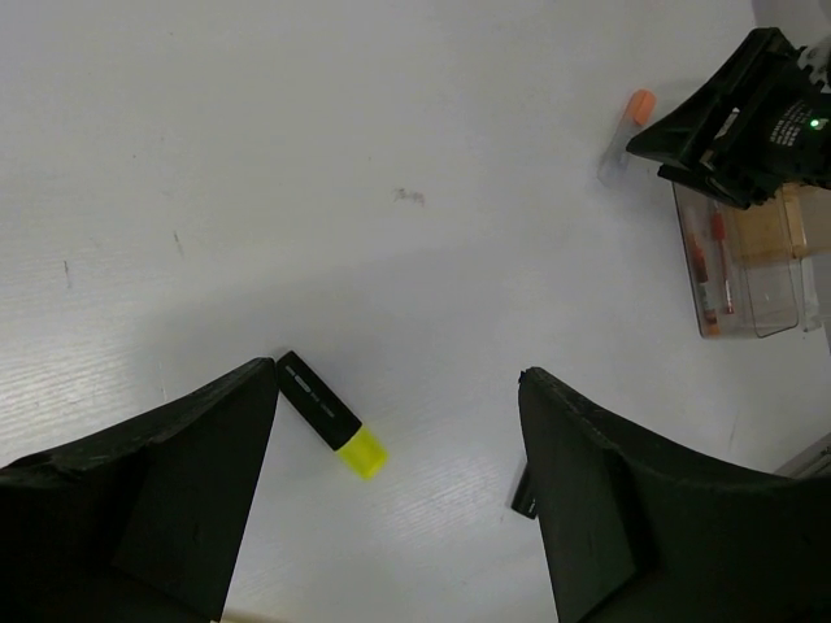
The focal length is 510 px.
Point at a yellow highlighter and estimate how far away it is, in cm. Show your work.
Location: (331, 415)
Edge pixels: (276, 362), (380, 470)
Size in pixels = sqrt((380 - 276)^2 + (470 - 362)^2) = 150 px
Real size: about 10.5 cm
Distance = focal length * real size / size in pixels = 510 * 10.5 / 150 = 35.7 cm
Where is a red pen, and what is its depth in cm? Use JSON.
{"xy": [722, 269], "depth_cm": 57.7}
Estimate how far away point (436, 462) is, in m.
0.40
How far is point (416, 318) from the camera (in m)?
0.40
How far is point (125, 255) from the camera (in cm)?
31.4
